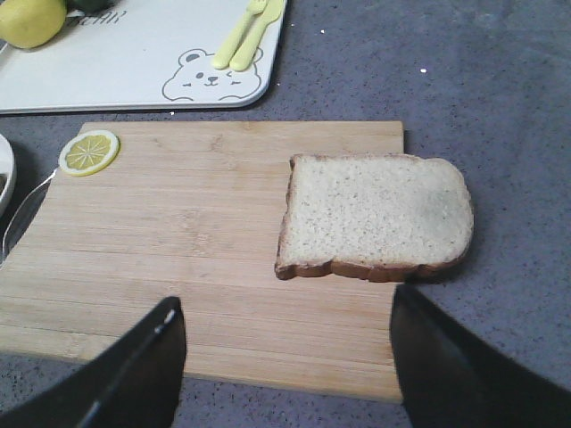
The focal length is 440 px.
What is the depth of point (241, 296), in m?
0.325
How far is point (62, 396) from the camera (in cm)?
7.1
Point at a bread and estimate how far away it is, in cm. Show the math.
Position in the image: (389, 218)
Edge pixels: (284, 218), (473, 218)
Size in pixels = 473 - 284 = 189 px
True size ≈ 13.7 cm
Depth = focal length · true size / size in pixels = 440 · 13.7 / 189 = 31.9 cm
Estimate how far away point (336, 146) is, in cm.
39.7
